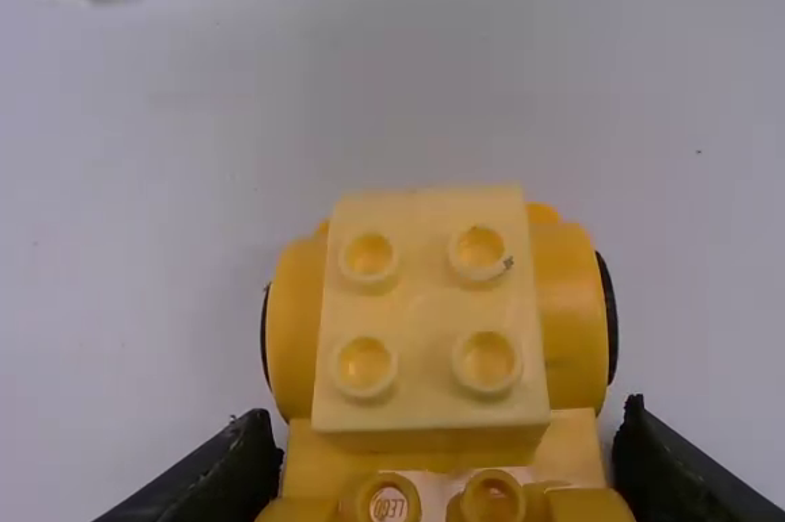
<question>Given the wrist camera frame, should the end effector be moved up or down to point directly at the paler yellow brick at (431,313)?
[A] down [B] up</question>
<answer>[B] up</answer>
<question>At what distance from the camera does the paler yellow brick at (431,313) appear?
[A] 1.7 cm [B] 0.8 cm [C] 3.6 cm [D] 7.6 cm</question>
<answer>[D] 7.6 cm</answer>
